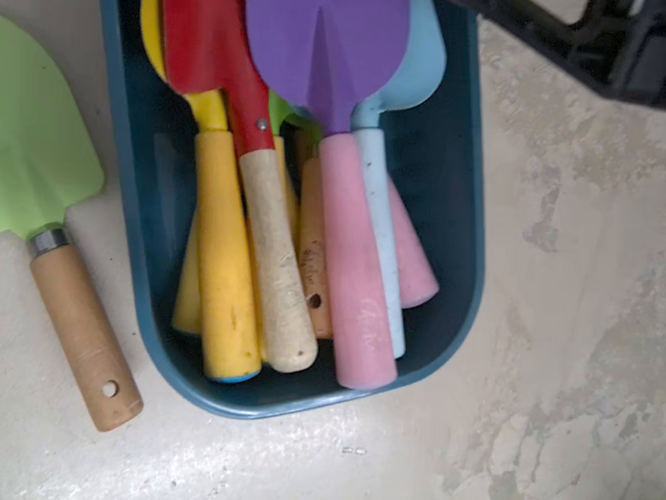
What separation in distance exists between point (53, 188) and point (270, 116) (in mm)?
106

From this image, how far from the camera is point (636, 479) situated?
39.3 centimetres

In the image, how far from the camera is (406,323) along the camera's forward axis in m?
0.245

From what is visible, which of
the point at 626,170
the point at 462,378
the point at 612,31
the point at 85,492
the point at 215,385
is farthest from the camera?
the point at 626,170

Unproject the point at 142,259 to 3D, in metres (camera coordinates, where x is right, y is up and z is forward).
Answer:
(-0.072, -0.003, 0.163)

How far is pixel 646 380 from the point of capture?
39.5 centimetres

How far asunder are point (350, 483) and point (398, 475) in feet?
0.114

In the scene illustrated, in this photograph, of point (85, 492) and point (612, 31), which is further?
point (85, 492)

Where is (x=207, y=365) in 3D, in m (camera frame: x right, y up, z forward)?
(-0.056, -0.047, 0.193)

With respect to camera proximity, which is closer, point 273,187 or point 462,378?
point 273,187

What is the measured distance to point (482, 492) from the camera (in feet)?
1.067

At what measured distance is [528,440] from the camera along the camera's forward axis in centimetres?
34.3

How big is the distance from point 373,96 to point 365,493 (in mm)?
218

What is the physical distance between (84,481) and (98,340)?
7.9 cm

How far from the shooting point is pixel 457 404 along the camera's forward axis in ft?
1.030

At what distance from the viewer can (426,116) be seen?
25.6 cm

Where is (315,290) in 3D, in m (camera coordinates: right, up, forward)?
(-0.010, -0.017, 0.212)

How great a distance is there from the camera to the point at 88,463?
21.3cm

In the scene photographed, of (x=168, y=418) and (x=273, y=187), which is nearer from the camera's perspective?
(x=273, y=187)

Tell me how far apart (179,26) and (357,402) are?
0.211 metres

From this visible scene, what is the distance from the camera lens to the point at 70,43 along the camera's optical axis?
0.677 feet

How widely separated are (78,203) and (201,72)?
3.43 inches

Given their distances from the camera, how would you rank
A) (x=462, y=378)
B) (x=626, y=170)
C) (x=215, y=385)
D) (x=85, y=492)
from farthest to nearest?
(x=626, y=170) > (x=462, y=378) > (x=85, y=492) > (x=215, y=385)
